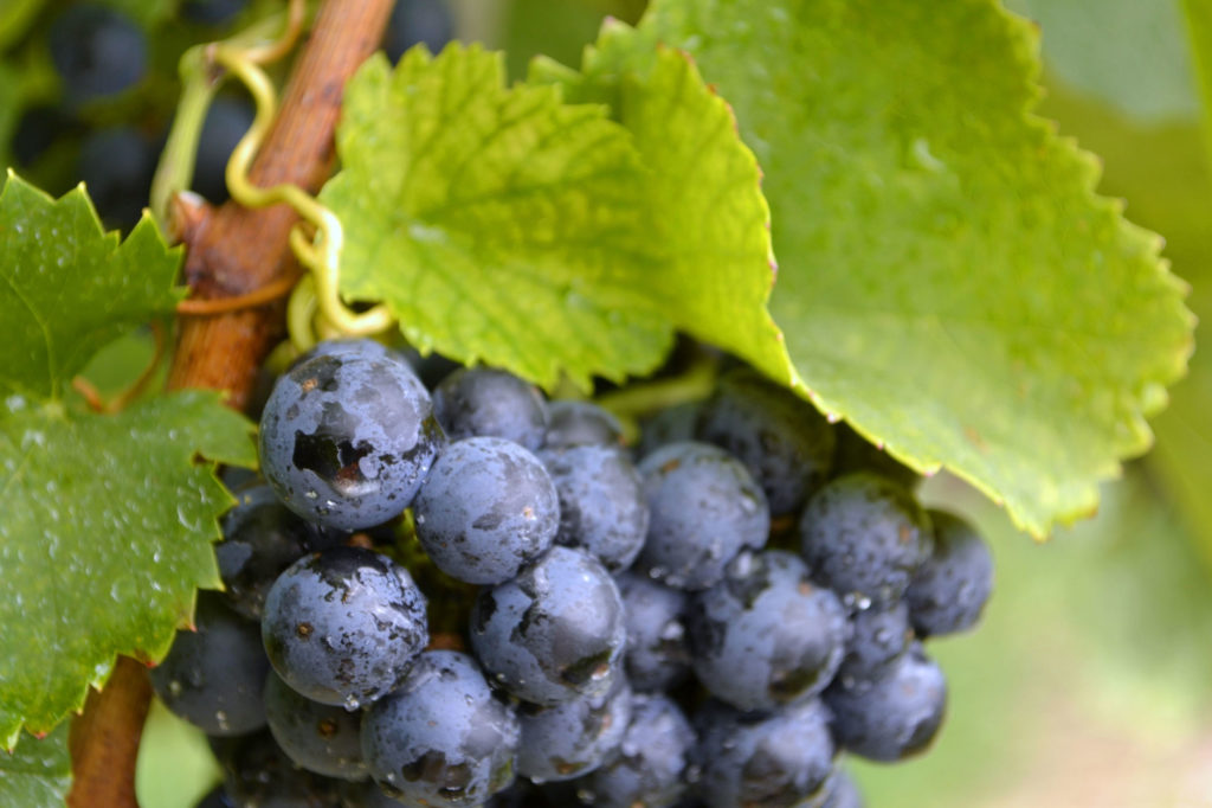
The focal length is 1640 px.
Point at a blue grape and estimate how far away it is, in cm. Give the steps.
Pixel: (348, 438)
Edge pixels: (260, 465), (431, 414)
Size in pixels = sqrt((431 - 260)^2 + (465 - 414)^2) = 178 px
True size: about 1.5 cm
Depth = focal length * true size / size in pixels = 1640 * 1.5 / 178 = 13.8 cm
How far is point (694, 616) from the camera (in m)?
0.158
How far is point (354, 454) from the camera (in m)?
0.134
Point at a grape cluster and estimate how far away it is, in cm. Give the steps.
Pixel: (565, 602)
Edge pixels: (201, 602), (982, 602)
Size in pixels = 982 - 201 = 781 px
True size: about 7.1 cm
Depth = focal length * true size / size in pixels = 1640 * 7.1 / 781 = 14.9 cm
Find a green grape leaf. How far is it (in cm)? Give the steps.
Pixel: (550, 218)
Edge pixels: (343, 167), (768, 269)
Size in pixels = sqrt((768 - 343)^2 + (269 - 167)^2) = 437 px
True size: about 4.4 cm
Depth = focal length * true size / size in pixels = 1640 * 4.4 / 437 = 16.5 cm
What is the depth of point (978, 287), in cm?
17.2
